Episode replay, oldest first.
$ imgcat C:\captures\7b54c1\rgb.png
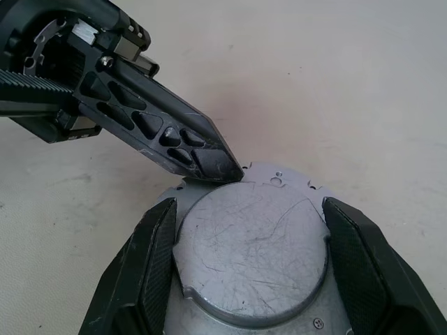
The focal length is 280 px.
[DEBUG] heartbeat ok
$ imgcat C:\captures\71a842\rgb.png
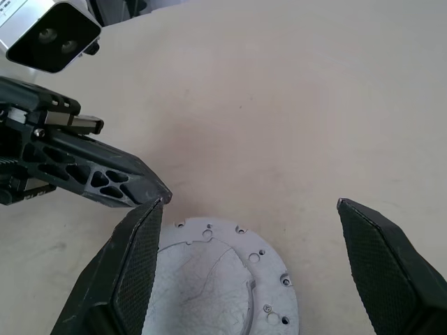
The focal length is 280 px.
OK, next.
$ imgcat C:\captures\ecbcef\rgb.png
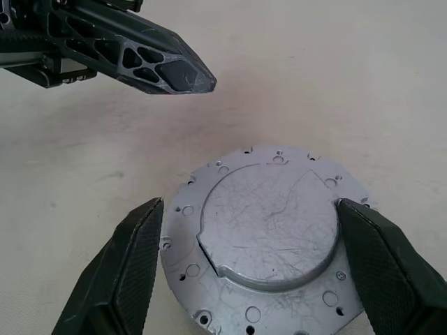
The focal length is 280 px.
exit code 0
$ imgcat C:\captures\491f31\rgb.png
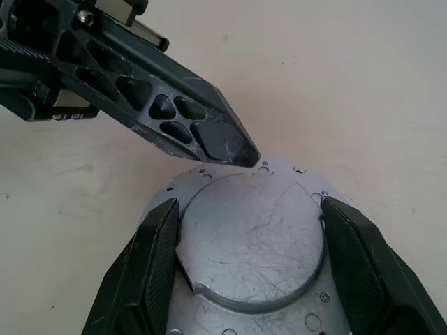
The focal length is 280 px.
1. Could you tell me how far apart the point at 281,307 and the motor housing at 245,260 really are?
1.7 centimeters.
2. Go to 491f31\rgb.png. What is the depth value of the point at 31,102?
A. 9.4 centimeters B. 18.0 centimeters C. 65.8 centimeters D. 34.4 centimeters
A. 9.4 centimeters
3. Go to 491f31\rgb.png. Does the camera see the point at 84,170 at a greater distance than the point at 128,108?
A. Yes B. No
A. Yes
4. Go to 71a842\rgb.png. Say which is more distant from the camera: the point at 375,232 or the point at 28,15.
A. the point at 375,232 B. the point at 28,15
B. the point at 28,15
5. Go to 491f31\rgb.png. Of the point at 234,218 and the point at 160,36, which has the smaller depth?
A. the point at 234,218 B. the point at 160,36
A. the point at 234,218
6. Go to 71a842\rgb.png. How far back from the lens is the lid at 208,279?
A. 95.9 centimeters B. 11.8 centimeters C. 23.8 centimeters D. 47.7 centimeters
B. 11.8 centimeters
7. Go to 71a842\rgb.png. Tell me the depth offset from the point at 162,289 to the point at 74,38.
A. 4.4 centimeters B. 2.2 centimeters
B. 2.2 centimeters
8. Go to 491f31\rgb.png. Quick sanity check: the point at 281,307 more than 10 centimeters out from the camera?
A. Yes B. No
B. No
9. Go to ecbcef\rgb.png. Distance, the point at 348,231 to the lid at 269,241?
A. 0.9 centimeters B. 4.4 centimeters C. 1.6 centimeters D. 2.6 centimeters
D. 2.6 centimeters
